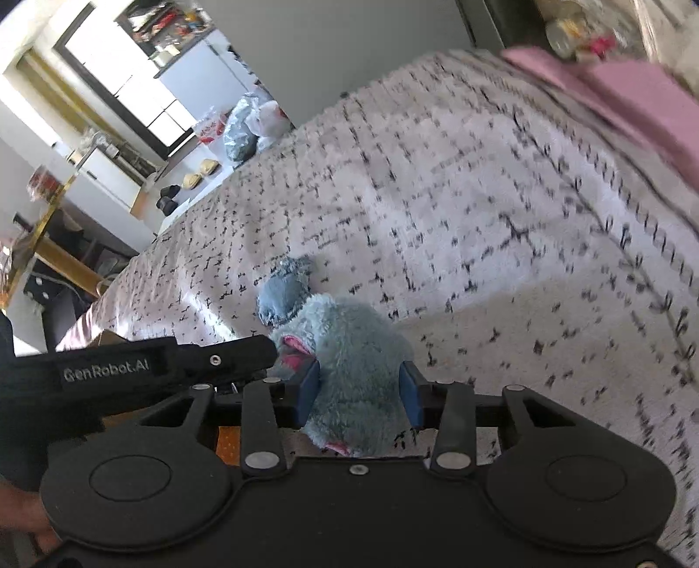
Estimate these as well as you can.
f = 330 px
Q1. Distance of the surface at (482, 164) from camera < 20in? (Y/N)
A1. Y.

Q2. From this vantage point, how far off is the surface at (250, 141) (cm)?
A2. About 144.7cm.

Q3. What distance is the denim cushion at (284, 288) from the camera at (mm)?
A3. About 278mm.

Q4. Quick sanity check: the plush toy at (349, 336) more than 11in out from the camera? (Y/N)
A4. N.

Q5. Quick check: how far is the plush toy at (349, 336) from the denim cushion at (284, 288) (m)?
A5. About 0.150m.

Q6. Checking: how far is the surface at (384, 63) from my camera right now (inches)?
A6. About 46.3in.

